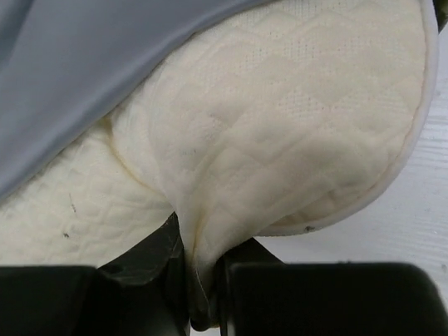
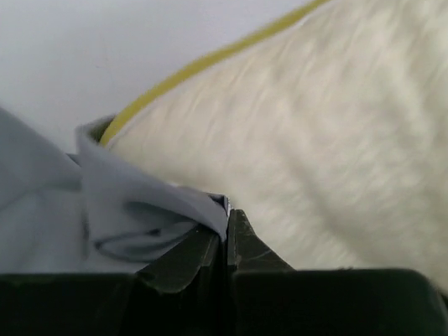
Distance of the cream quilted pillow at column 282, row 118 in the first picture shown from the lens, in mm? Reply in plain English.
Judging by eye, the cream quilted pillow at column 282, row 118 in the first picture shown is 94 millimetres from the camera.
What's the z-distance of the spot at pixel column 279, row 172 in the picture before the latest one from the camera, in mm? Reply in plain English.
The spot at pixel column 279, row 172 in the picture before the latest one appears at a camera distance of 93 millimetres.
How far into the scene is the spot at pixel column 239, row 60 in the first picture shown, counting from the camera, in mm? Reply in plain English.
The spot at pixel column 239, row 60 in the first picture shown has a depth from the camera of 105 millimetres.
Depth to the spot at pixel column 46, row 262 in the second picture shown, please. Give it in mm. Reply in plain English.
The spot at pixel column 46, row 262 in the second picture shown lies at roughly 350 millimetres from the camera.
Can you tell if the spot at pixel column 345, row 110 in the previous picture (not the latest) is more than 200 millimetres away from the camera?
no
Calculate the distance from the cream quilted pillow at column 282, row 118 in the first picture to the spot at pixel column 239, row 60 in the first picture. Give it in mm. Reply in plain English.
The estimated distance from the spot at pixel column 239, row 60 in the first picture to the cream quilted pillow at column 282, row 118 in the first picture is 26 millimetres.
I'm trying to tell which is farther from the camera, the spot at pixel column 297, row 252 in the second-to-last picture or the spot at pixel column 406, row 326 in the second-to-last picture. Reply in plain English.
Seen from the camera, of the spot at pixel column 297, row 252 in the second-to-last picture and the spot at pixel column 406, row 326 in the second-to-last picture the further one is the spot at pixel column 297, row 252 in the second-to-last picture.
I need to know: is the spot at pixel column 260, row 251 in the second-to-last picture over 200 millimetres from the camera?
no
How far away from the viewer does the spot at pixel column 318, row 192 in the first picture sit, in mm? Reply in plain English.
The camera sees the spot at pixel column 318, row 192 in the first picture at a depth of 93 millimetres.
